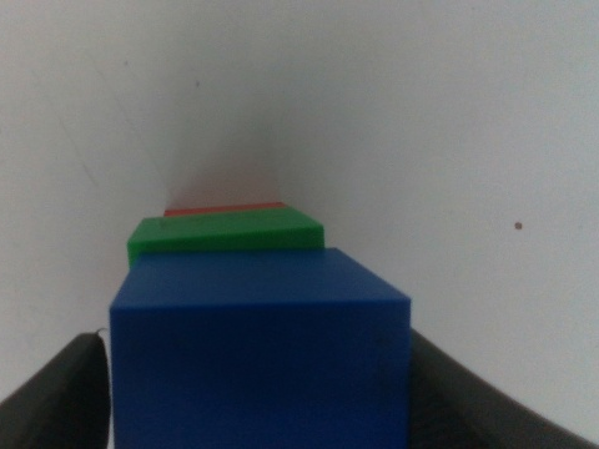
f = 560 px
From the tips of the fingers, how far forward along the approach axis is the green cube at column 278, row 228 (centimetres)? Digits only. 6.0
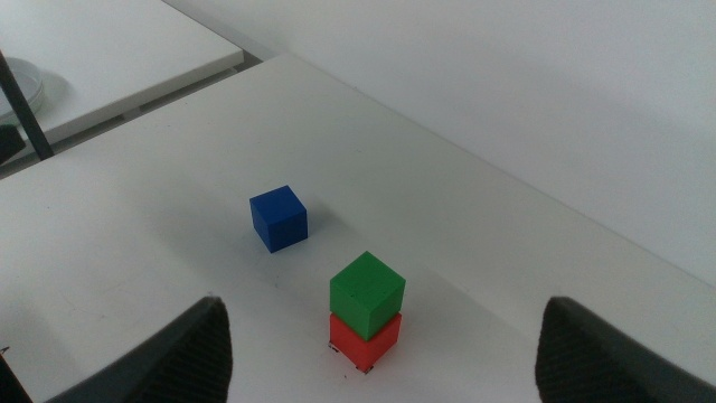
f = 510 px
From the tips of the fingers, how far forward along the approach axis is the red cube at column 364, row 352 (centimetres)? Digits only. 29.9
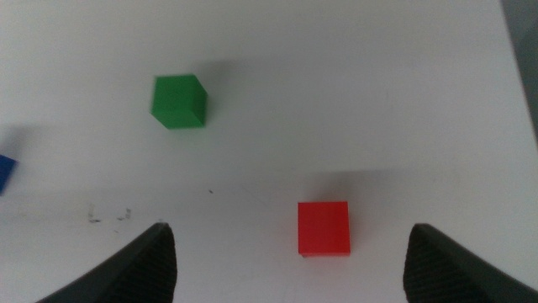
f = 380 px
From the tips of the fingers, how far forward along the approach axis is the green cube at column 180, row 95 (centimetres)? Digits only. 34.4
